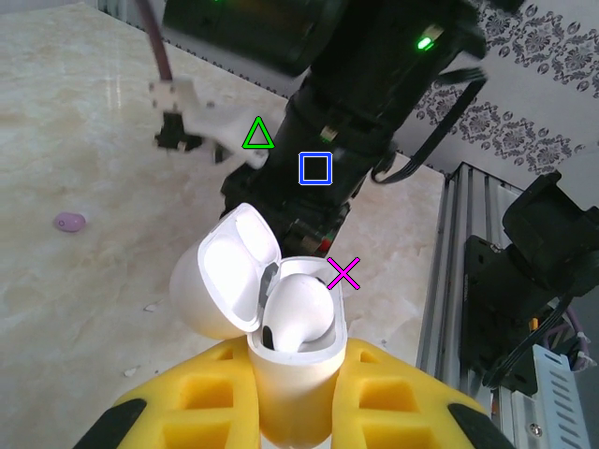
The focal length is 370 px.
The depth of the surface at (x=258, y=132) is 0.22 metres.
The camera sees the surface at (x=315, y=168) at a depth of 0.19 metres.
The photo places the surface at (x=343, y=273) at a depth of 0.37 metres.
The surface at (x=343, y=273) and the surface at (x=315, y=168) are 0.20 metres apart.
